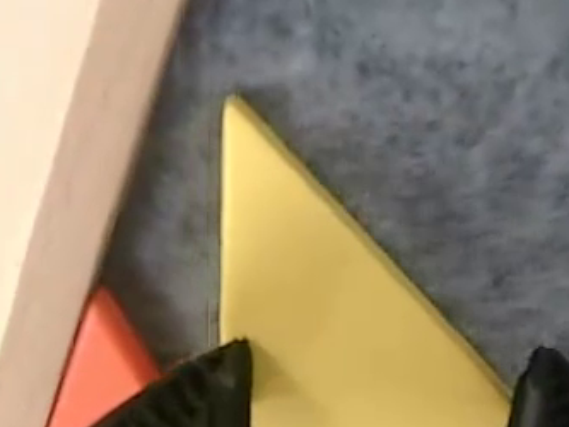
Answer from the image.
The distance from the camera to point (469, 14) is 4.2 inches.
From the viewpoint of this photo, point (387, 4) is 4.2 inches away.
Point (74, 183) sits 4.4 inches from the camera.
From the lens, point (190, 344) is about 4.9 inches away.
